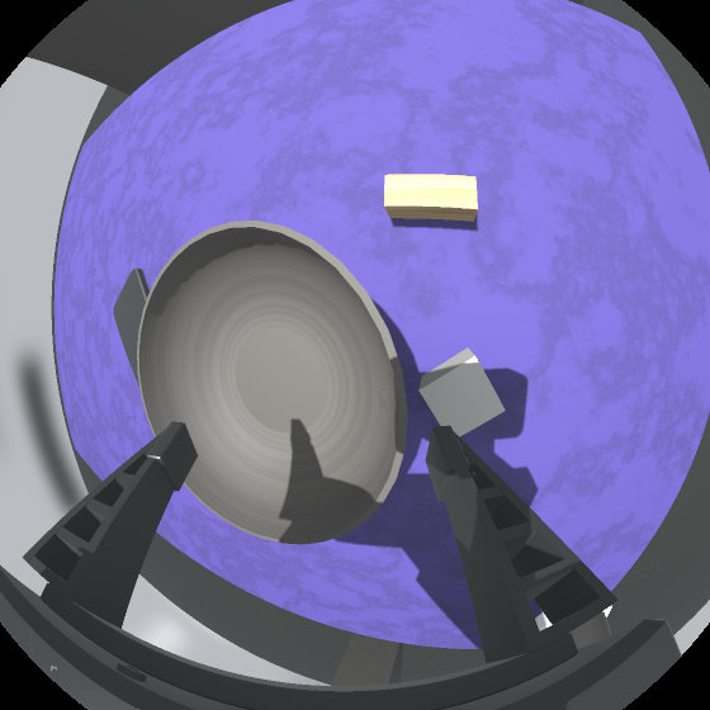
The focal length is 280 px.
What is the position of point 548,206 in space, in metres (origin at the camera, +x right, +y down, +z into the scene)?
(0.107, -0.082, 0.111)

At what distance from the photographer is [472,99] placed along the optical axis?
0.109 metres

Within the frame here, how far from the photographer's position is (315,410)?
0.164 metres

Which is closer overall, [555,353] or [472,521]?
[472,521]

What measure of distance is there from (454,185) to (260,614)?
108.39 inches

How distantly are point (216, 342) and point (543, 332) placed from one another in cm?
20.2

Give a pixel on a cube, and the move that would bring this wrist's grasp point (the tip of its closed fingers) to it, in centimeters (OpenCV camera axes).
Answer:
(460, 393), offset (6.4, -1.6, 2.2)

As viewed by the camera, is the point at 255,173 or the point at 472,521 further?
the point at 255,173

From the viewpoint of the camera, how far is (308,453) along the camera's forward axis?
0.547ft

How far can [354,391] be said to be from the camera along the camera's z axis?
150 mm

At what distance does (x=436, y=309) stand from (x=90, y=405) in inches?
20.05

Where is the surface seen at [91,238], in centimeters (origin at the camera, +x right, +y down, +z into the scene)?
(-38.1, -16.8, 24.5)

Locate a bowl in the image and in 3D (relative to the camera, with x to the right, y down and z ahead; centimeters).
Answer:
[274, 382], at (-5.1, 1.7, 16.9)

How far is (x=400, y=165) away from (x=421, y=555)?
261mm

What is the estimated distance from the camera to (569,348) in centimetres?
12.0

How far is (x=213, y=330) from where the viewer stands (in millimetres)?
170

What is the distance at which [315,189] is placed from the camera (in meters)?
0.147

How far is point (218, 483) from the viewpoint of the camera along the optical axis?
159 mm

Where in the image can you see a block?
[431, 197]

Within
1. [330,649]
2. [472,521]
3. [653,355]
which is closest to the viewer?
[472,521]
